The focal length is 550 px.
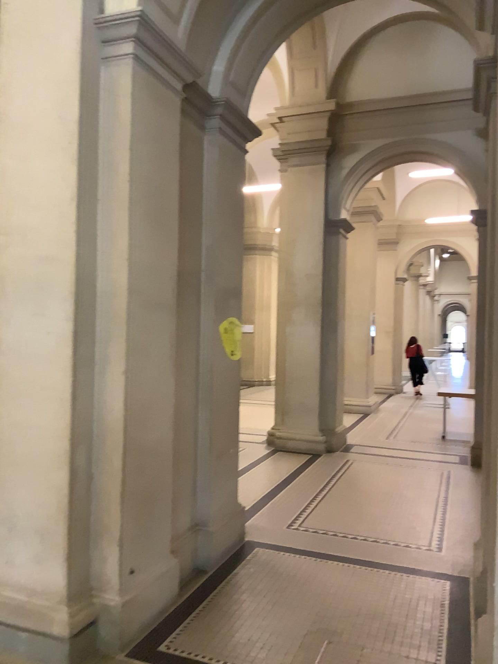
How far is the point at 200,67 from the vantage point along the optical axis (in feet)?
12.1

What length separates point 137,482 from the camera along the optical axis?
2947mm

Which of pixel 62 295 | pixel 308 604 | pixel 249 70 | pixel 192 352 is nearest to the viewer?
pixel 62 295

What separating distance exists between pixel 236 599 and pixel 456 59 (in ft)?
12.5

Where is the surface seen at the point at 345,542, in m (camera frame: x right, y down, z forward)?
(0.73, 1.65, 4.19)

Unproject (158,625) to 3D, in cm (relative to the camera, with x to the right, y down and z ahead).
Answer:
(-49, 164, 302)

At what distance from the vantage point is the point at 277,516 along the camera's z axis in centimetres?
470

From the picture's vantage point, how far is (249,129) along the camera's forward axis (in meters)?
4.22

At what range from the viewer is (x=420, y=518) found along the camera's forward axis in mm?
4676

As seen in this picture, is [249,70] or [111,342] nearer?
[111,342]

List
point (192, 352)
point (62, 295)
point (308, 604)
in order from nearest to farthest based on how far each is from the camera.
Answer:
point (62, 295) → point (308, 604) → point (192, 352)

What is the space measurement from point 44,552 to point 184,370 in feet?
4.56

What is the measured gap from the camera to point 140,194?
292 cm

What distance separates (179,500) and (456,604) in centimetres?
179

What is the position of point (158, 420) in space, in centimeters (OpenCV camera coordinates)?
(-52, 55, 321)

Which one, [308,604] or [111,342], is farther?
[308,604]

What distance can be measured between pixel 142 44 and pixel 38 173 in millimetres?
870

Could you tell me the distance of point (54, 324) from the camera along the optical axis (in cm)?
274

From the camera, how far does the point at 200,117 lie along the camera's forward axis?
3740 mm

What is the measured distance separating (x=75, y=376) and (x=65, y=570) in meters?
0.95

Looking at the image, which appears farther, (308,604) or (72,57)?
(308,604)

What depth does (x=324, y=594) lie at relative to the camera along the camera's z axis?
11.2 ft

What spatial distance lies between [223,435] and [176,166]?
1905 millimetres
